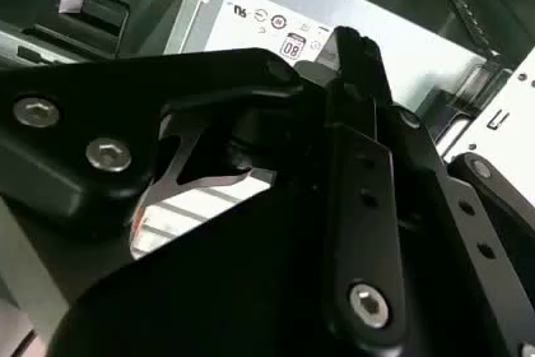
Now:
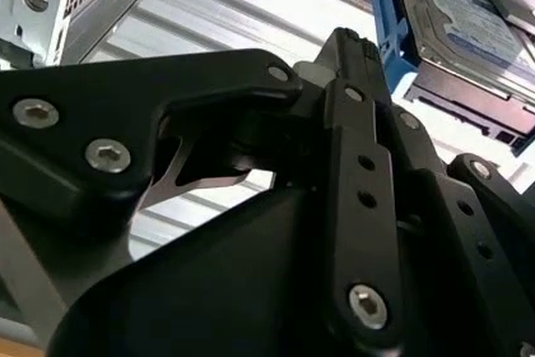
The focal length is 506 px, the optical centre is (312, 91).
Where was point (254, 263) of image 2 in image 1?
on the gripper
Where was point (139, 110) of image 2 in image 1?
on the gripper
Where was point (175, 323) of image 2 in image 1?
on the gripper
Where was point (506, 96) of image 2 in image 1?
out of view
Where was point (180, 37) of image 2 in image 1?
hidden
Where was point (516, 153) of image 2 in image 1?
out of view
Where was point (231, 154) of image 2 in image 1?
on the gripper
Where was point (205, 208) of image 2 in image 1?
hidden
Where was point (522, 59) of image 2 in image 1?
out of view
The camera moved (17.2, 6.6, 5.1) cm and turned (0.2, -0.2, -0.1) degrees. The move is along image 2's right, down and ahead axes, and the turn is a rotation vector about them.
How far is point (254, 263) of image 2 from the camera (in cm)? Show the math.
In image 1: it moves with the camera, so can't triangulate
Estimated depth: about 7.3 cm
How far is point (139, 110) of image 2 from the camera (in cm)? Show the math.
In image 1: it moves with the camera, so can't triangulate
Estimated depth: about 8.5 cm
